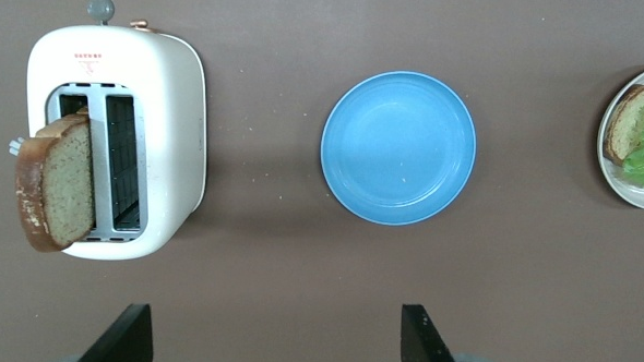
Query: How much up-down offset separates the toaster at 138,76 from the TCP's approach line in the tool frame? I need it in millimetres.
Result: up 111 mm
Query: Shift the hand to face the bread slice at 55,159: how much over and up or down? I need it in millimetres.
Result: left 188 mm; up 42 mm
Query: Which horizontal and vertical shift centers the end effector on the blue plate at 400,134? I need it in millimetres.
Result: right 133 mm; up 52 mm
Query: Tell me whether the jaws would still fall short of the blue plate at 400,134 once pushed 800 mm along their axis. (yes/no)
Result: no
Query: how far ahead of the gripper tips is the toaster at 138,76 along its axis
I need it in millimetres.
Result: 223 mm
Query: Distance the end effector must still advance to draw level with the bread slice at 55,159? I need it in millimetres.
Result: 173 mm
